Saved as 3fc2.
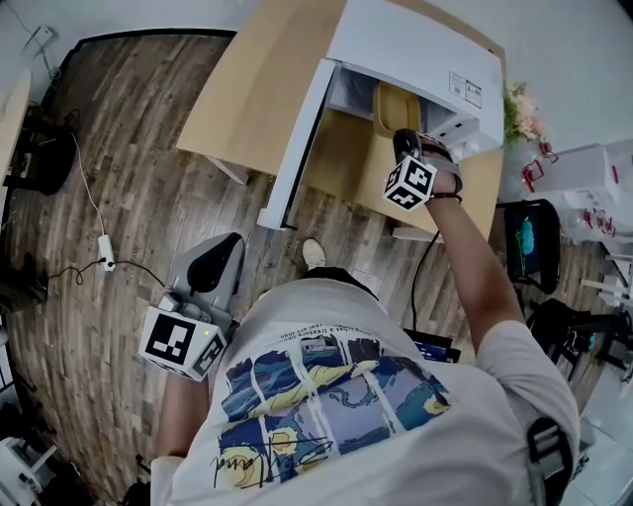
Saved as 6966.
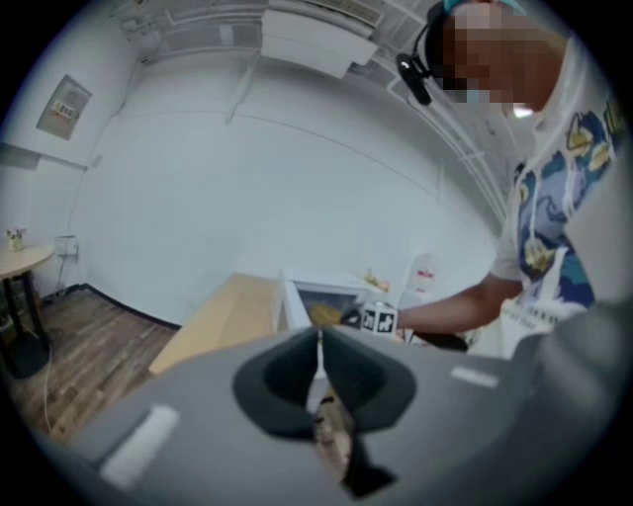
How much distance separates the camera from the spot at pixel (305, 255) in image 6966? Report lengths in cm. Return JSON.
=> {"answer_cm": 127.2}
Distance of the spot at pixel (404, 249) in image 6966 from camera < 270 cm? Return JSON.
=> {"answer": true}
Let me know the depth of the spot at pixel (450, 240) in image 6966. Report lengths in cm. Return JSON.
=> {"answer_cm": 183.7}
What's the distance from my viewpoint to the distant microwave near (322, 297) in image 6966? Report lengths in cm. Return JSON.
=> {"answer_cm": 78.5}
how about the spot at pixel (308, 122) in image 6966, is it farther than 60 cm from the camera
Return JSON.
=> {"answer": true}
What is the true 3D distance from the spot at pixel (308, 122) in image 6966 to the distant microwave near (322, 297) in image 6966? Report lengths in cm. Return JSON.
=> {"answer_cm": 145.2}
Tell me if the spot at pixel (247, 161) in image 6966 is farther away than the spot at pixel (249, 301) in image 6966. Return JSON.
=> {"answer": true}
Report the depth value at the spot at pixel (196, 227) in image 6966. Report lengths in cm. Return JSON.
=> {"answer_cm": 100.5}
